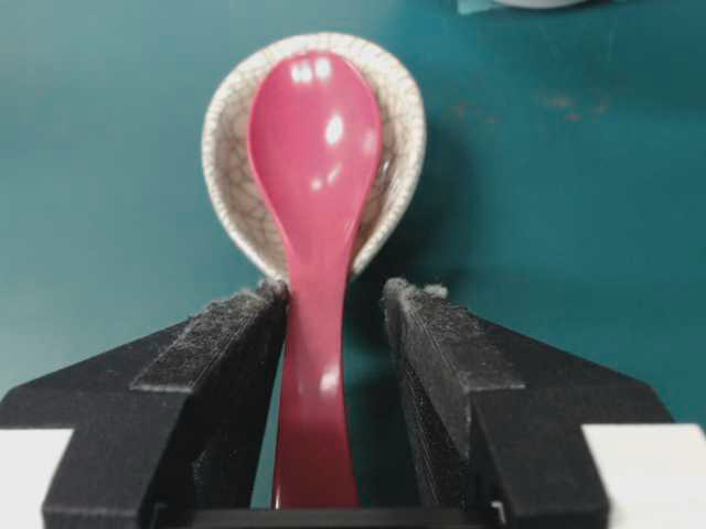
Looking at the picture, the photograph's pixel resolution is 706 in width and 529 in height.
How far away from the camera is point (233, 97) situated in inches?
8.30

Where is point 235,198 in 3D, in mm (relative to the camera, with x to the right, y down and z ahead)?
(-32, -21, 202)

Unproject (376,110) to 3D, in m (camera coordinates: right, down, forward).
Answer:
(0.008, -0.045, 0.197)

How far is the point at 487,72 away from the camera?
0.802ft

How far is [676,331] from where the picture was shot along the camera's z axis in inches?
7.36

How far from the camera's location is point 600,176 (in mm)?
216

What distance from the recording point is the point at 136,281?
21.0 centimetres

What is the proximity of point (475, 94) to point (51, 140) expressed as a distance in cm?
14.5

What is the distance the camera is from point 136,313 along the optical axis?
204 millimetres

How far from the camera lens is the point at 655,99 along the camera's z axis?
0.756ft

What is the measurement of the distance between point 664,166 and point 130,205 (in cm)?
16.5

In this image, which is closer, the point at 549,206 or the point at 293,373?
the point at 293,373

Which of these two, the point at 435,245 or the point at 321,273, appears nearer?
the point at 321,273

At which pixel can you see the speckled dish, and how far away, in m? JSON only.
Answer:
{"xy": [226, 143], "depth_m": 0.206}

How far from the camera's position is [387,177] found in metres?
0.20

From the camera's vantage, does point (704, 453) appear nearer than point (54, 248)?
Yes

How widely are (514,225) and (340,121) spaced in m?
0.06

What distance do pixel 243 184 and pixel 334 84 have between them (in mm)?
39
